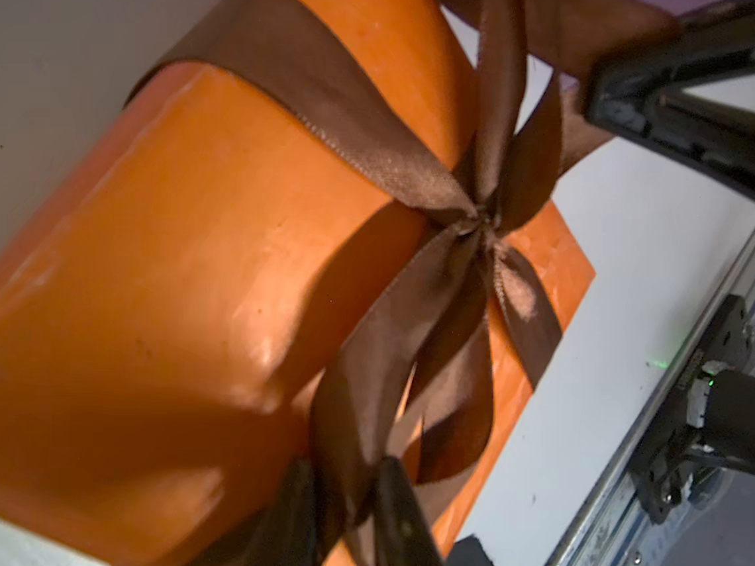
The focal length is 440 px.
Q1. What left-right shift would put the TCP in line with the orange gift box located at <97, 404>? Use a full sentence.
A1. Measured left/right from the fingertips, the orange gift box located at <97, 404> sits 43 millimetres left.

Q2. wrist cam: the orange gift box located at <97, 404> above or below the jaws' center line, how far
Use a full sentence.
A2. In the wrist view, the vertical jog that puts the tool tip in line with the orange gift box located at <97, 404> is 28 millimetres up.

Q3. How far should I advance the hand so its fingertips are level with the brown ribbon located at <415, 349>? Use a full sentence.
A3. Ignoring sideways offset, the brown ribbon located at <415, 349> is ahead of the fingertips along the gripper's pointing direction by 12 millimetres.

Q4. which direction should the robot hand go, and how much, to face the brown ribbon located at <415, 349> straight on
Use a full sentence.
A4. Getting the TCP in line with the brown ribbon located at <415, 349> takes 15 millimetres right and 23 millimetres up.

Q5. The orange gift box located at <97, 404> is how far from the camera? Use a full sentence.
A5. Seen from the camera, the orange gift box located at <97, 404> lies at a depth of 77 millimetres.

